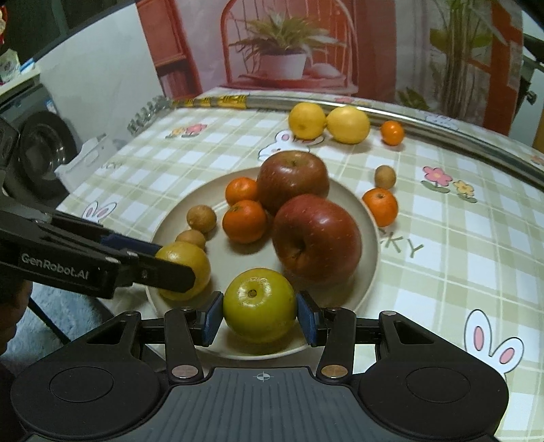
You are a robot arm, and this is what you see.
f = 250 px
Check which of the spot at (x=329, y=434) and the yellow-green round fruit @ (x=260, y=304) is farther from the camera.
the yellow-green round fruit @ (x=260, y=304)
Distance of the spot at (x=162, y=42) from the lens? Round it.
0.68 m
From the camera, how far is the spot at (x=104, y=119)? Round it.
1.17 m
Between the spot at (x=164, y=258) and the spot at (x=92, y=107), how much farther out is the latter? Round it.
0.93 m
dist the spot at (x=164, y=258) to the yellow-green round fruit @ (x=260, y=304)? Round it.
0.10 m
